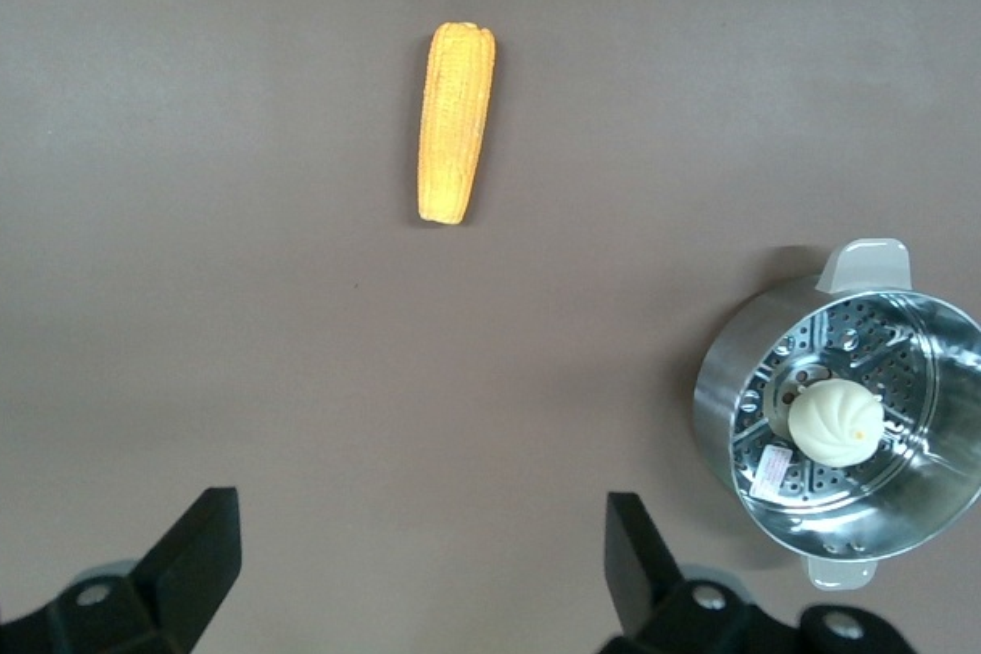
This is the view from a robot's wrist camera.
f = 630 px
To center the corn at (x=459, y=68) on the tool axis, the gripper moves 1 centimetre to the right and 18 centimetres up.
Only counting the approach direction, the corn is forward of the fingertip plane by 33 centimetres.
